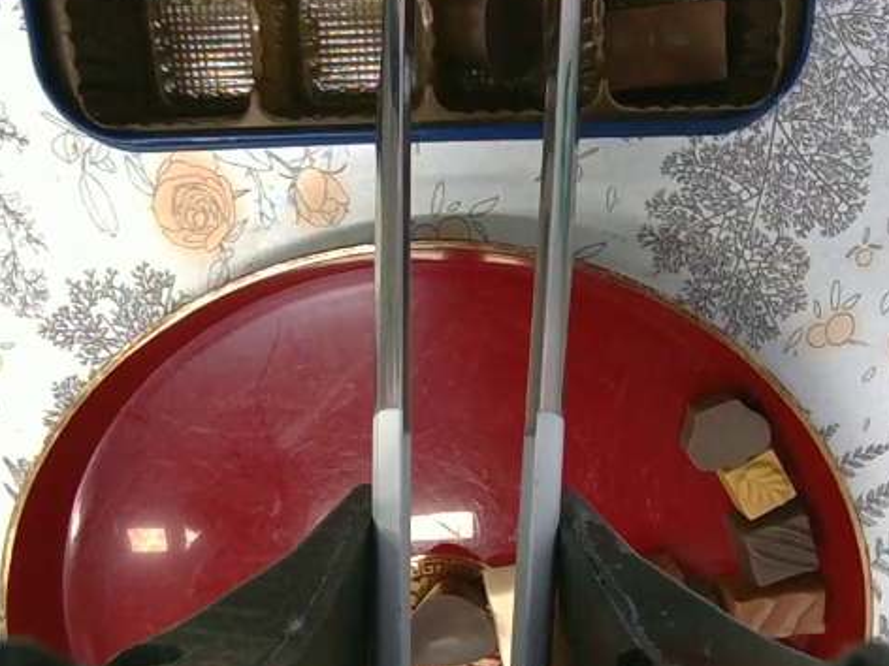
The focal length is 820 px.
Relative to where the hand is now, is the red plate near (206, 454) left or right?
Left
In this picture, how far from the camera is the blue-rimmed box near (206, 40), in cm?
22.9 centimetres
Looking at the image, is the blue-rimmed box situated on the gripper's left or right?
Left
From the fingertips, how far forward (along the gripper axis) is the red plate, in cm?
8.5 centimetres
